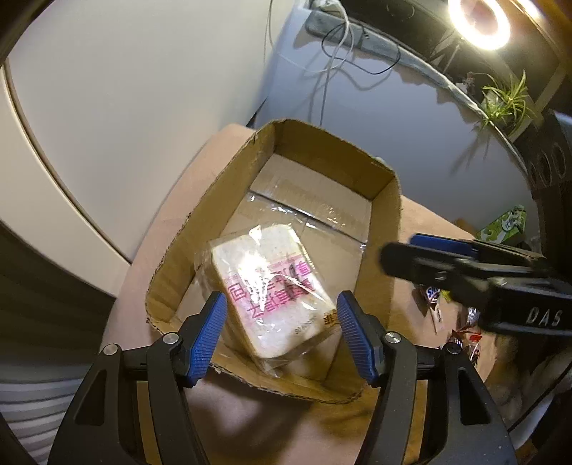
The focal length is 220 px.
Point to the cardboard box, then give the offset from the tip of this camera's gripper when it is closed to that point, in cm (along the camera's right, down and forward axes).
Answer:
[387, 229], offset (11.3, -4.5, 8.4)

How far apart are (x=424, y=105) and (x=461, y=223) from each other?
1.983ft

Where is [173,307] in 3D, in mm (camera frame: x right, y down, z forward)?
(-89, 56, 161)

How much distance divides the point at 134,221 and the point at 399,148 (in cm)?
73.9

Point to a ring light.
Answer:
(479, 21)

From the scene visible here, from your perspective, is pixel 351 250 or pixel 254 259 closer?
pixel 254 259

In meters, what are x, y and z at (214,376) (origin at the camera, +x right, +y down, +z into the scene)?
(-0.057, 0.116, 0.155)

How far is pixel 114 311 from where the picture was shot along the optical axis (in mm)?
157

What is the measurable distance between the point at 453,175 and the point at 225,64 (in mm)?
808

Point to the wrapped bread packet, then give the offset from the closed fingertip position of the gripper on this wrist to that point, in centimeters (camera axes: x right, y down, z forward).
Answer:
(272, 289), offset (-0.6, 0.2, 3.1)

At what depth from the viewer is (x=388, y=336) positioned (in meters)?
0.071

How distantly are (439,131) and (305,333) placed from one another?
0.716 m

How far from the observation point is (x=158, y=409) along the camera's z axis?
0.138 ft

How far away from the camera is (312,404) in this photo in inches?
6.35

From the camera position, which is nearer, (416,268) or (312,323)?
(416,268)

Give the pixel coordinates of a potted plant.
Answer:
(504, 97)

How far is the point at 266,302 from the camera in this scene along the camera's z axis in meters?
0.154

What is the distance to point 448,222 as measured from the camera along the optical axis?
32.7 cm

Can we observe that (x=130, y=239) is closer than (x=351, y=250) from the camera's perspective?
Yes

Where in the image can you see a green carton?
[504,225]

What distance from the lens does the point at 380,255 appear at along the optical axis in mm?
106

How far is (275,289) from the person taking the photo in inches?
6.42
